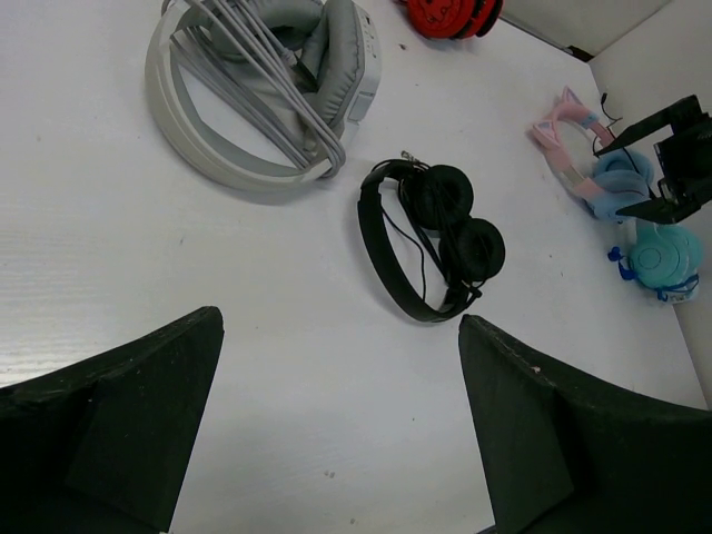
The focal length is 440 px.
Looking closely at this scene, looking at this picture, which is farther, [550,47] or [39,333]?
[550,47]

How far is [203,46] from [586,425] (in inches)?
16.14

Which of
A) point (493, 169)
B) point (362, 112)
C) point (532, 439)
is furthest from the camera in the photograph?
point (493, 169)

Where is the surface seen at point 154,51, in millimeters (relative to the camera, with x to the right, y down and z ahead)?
(-147, -159, 315)

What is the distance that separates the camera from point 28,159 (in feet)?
0.951

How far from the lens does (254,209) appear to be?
37.1 centimetres

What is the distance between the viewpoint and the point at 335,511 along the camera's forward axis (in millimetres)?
332

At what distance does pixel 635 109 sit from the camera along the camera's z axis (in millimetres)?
829

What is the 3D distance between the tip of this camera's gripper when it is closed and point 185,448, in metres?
0.060

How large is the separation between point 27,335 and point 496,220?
1.598 ft

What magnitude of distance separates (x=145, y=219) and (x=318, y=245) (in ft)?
0.474

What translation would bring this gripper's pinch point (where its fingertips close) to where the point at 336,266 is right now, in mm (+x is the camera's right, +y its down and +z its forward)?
(-12, -21, 250)

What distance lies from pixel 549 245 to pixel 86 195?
1.784ft

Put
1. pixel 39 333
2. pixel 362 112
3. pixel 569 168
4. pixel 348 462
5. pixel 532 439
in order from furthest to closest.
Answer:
1. pixel 569 168
2. pixel 362 112
3. pixel 348 462
4. pixel 39 333
5. pixel 532 439

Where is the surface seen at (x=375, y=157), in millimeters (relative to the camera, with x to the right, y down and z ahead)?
(21, -122, 470)

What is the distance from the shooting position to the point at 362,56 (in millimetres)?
356

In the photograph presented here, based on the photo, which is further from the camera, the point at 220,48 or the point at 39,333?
the point at 220,48

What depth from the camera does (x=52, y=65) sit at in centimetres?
31.6

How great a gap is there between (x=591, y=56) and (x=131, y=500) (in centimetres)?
109.5

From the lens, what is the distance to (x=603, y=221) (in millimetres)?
709

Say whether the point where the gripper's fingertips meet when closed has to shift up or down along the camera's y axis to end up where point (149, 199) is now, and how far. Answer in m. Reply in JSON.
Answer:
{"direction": "up", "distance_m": 0.070}

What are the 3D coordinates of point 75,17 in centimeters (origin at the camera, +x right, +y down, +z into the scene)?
(-21.8, -19.7, 33.5)

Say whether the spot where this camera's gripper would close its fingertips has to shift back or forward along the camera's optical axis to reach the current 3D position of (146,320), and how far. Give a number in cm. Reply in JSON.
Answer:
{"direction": "forward", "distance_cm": 15.1}

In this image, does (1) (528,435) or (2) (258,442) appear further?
(2) (258,442)

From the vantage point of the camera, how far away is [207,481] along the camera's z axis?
0.958 ft

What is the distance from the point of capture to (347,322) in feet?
1.276

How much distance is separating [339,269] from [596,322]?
415 mm
